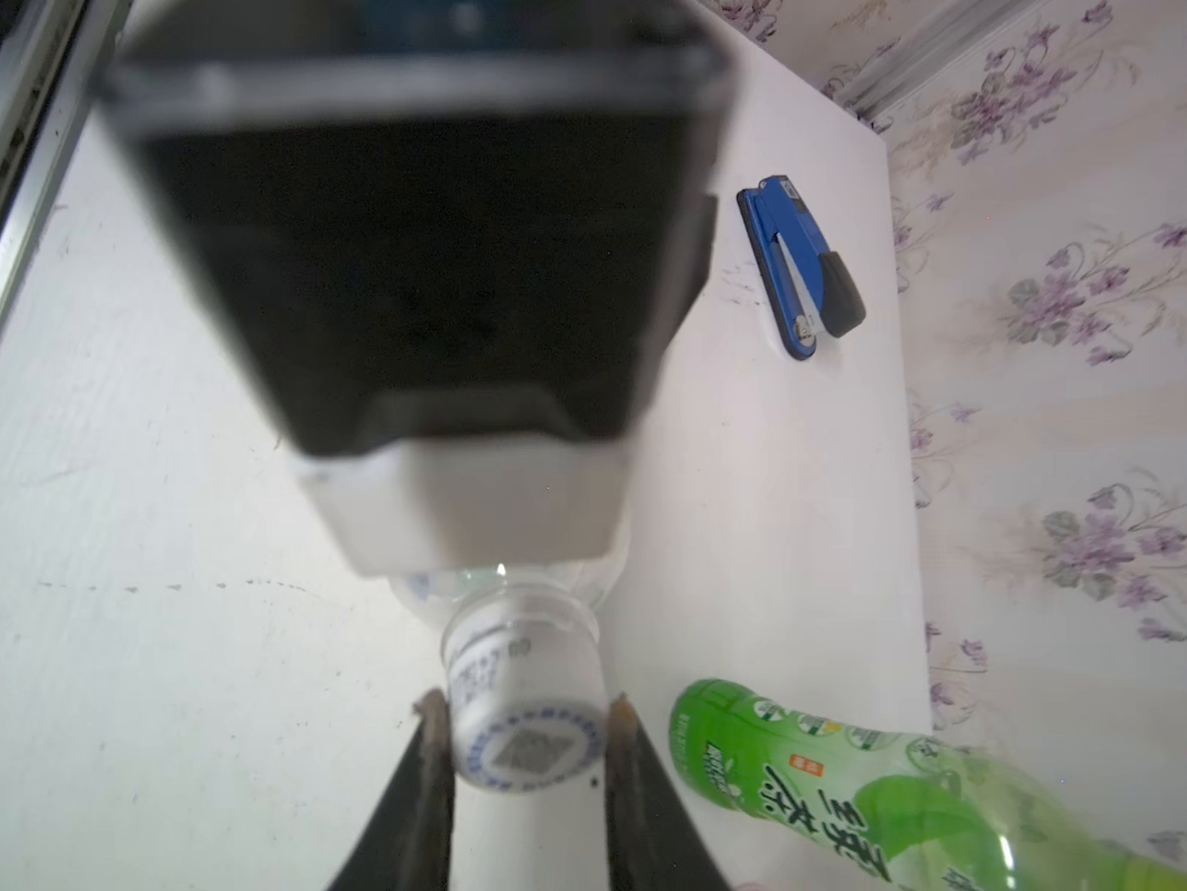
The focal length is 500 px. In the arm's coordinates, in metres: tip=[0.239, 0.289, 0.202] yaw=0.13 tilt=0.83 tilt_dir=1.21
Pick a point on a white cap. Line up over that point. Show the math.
White cap: at (527, 691)
Spot straight below the gripper: (528, 727)
Error right in the picture ≈ -0.004 m
Error up in the picture ≈ 0.008 m
Picture right, in the arm's axes = (cos(yaw), sin(yaw)) = (cos(0.13), sin(0.13)) = (0.992, 0.130)
Picture up, in the arm's axes = (-sin(yaw), cos(yaw)) = (-0.130, 0.992)
Move = error right × picture right + error up × picture up = -0.004 × (0.992, 0.130) + 0.008 × (-0.130, 0.992) = (-0.005, 0.007) m
Target = tip + move = (0.239, 0.289) + (-0.005, 0.007) = (0.234, 0.296) m
Distance to move = √((-0.005)² + 0.007²) = 0.009 m
Lined up before moving (within 0.02 m)? 0.009 < 0.02, so yes
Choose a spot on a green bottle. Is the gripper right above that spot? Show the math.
Green bottle: at (932, 814)
Spot straight below the gripper: (528, 727)
Error right in the picture ≈ 0.205 m
Error up in the picture ≈ -0.061 m
Picture right, in the arm's axes = (cos(yaw), sin(yaw)) = (cos(0.13), sin(0.13)) = (0.992, 0.130)
Picture up, in the arm's axes = (-sin(yaw), cos(yaw)) = (-0.130, 0.992)
Move = error right × picture right + error up × picture up = 0.205 × (0.992, 0.130) + (-0.061) × (-0.130, 0.992) = (0.211, -0.034) m
Target = tip + move = (0.239, 0.289) + (0.211, -0.034) = (0.450, 0.255) m
Distance to move = √(0.211² + (-0.034)²) = 0.214 m
Lined up (within 0.02 m)? 0.214 ≥ 0.02, so no
